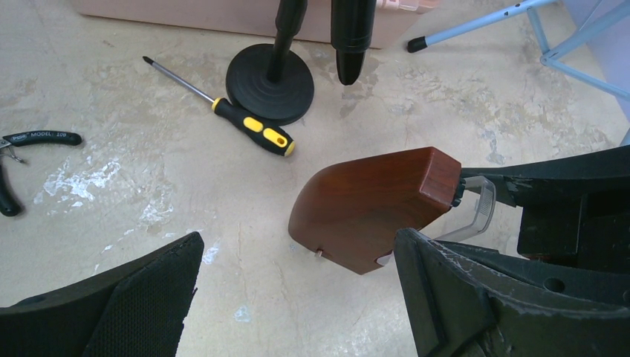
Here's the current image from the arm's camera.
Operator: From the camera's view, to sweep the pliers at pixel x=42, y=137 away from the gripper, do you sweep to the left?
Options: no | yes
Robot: yes
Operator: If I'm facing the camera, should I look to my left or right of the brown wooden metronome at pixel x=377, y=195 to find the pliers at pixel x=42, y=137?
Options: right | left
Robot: right
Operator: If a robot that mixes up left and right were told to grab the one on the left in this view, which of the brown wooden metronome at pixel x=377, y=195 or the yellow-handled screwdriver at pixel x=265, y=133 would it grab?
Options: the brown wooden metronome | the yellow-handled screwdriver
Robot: the brown wooden metronome
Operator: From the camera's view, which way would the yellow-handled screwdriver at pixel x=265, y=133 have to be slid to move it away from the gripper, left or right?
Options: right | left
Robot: left
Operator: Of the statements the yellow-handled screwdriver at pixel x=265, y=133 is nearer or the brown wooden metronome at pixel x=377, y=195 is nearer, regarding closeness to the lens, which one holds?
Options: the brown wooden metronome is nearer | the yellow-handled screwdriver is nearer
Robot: the brown wooden metronome is nearer
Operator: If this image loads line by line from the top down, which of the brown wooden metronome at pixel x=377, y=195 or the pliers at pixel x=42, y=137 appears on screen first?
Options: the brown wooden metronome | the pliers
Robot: the pliers
